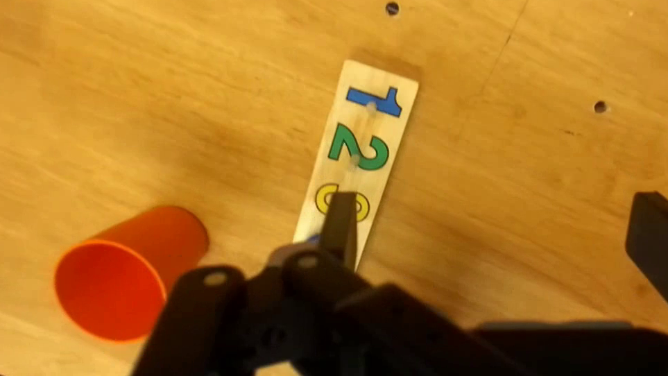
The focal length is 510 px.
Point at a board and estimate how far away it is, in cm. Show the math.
Pixel: (374, 98)
Edge pixels: (318, 152), (389, 175)
Span in the image = sqrt((389 - 318)^2 + (175 - 152)^2) = 75 px
True span: about 5.4 cm
Distance = focal length * true span / span in the image = 510 * 5.4 / 75 = 36.7 cm
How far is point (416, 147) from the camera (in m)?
0.375
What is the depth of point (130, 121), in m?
0.382
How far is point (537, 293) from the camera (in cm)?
40.0
